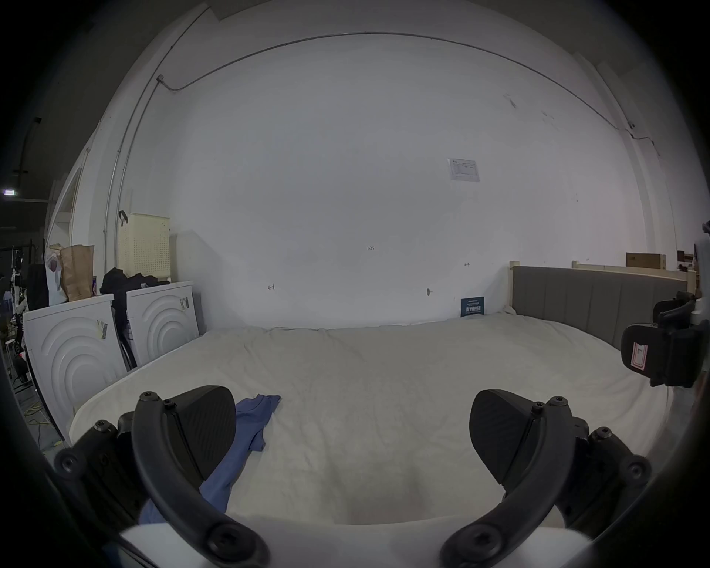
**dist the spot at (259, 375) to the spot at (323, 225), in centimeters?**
90.0 cm

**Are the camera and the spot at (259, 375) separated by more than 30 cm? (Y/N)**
Y

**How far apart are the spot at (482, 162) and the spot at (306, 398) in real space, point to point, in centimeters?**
166.4 cm

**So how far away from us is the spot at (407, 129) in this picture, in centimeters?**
112.8 cm

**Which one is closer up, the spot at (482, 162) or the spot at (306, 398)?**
The spot at (306, 398)

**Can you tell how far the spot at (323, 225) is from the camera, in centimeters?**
122.2 cm

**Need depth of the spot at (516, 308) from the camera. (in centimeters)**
105.2 cm

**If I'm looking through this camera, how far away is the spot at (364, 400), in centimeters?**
50.7 cm

